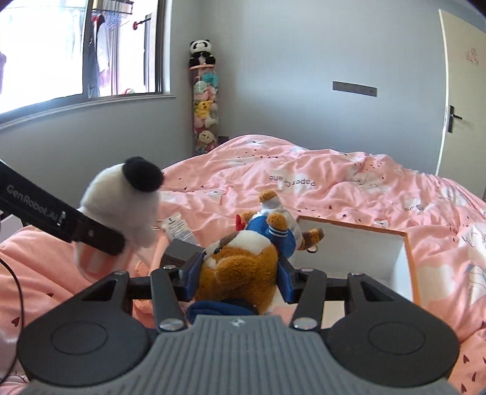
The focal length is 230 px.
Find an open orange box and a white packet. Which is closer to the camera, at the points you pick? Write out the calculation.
Open orange box: pixel (408, 252), depth ≈ 28.9 cm
White packet: pixel (178, 228), depth ≈ 47.2 cm
Comparison: 28.9 < 47.2
Answer: open orange box
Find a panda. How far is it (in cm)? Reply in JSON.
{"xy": [121, 200], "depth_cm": 16.0}
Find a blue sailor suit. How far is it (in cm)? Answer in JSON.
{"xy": [286, 243], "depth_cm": 14.7}
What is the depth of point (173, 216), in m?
0.484
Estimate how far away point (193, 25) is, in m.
1.918
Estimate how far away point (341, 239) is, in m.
0.396
